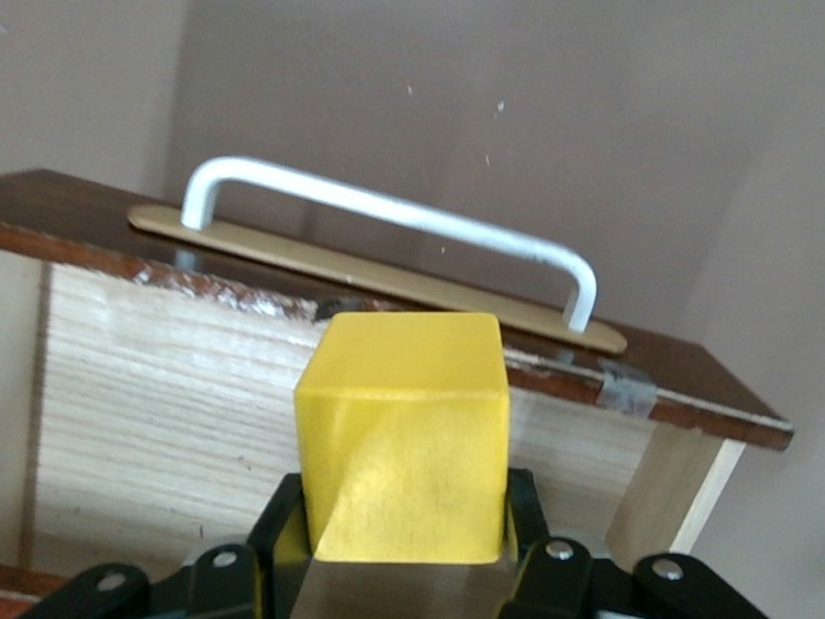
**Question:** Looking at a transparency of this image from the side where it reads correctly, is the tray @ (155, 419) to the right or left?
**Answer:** left

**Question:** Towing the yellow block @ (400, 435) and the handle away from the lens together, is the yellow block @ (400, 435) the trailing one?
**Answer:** yes

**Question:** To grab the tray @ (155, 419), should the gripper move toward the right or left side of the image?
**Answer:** left

